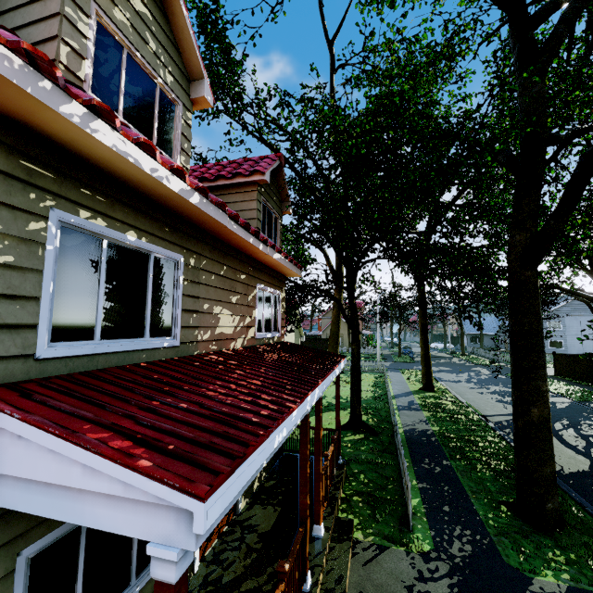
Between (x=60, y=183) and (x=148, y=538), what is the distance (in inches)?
122

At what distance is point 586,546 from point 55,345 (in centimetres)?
1021

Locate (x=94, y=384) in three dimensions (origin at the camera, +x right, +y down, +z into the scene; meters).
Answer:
(-1.88, 0.82, 2.75)

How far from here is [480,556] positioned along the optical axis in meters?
5.86

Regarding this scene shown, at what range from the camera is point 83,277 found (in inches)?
124

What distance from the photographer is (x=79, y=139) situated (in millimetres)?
2732

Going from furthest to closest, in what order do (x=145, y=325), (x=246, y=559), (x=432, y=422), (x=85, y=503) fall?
(x=432, y=422) > (x=246, y=559) > (x=145, y=325) > (x=85, y=503)

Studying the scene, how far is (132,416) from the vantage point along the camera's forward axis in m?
2.29

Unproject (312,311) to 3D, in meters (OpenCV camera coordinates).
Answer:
(4.06, 3.83, 74.19)

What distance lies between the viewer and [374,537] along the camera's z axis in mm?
6281

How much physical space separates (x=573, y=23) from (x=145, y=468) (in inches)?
463

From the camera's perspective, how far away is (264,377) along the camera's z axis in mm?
4422

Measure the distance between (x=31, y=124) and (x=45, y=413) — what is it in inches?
94.2

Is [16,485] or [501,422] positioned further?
[501,422]

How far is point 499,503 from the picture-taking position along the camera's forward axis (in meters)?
7.69

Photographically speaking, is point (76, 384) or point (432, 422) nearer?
point (76, 384)

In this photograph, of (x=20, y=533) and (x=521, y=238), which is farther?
(x=521, y=238)

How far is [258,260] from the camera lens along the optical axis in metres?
7.74

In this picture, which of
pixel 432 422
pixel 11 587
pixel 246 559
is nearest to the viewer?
pixel 11 587

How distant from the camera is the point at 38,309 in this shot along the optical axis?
2670 mm

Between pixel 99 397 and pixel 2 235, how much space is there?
1542 millimetres

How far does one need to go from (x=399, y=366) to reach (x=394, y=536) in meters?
30.8

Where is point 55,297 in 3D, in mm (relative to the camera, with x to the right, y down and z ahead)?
(-2329, 13, 2861)
